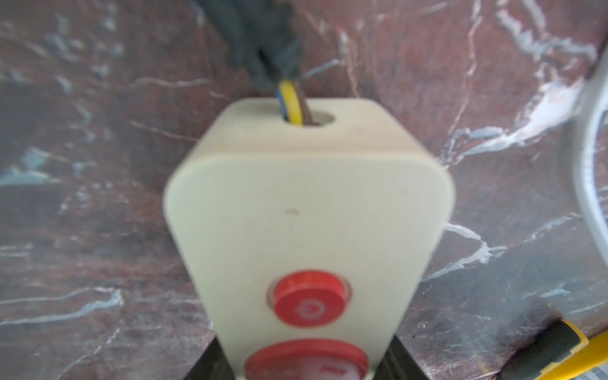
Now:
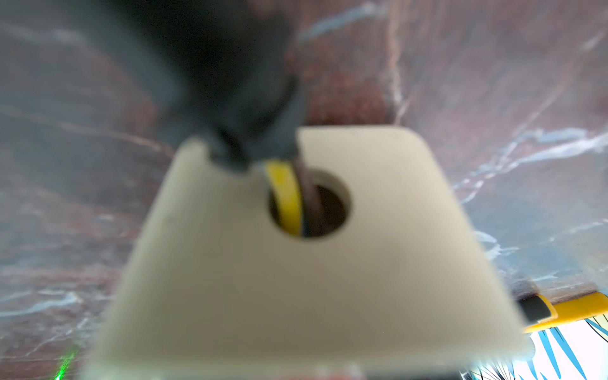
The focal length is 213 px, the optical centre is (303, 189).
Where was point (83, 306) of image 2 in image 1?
[121, 310]
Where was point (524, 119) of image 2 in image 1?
[451, 121]
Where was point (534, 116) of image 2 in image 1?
[457, 118]
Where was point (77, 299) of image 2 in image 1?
[120, 300]
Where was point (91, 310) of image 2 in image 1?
[126, 316]
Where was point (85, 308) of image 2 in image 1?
[122, 313]
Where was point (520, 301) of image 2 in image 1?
[545, 330]
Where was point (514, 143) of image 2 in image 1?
[453, 140]
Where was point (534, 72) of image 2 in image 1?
[443, 90]
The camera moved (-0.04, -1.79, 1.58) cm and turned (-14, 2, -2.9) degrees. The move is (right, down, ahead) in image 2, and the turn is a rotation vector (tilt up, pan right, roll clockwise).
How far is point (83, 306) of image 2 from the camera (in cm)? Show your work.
In image 1: (121, 310)
Lens distortion: small, but non-square pixels can throw off triangulation
Depth by eye ≈ 7.3 cm
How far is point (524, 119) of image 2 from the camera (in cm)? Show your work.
In image 1: (451, 121)
Lens distortion: small
With the camera's turn undone = (451, 121) rotated by (14, -2, 2.9) degrees = (461, 69)
Disparity in x = 461 − 524 = -63 px
Pixels from centre = 461 − 303 = 158 px
Depth = (focal length × move right − pixels from centre × move ahead) / disparity = (213 × (-0.04) − 158 × 1.58) / (-63) = (-8.52 − 249.64) / (-63) = -258.16 / (-63) = 4.1 cm
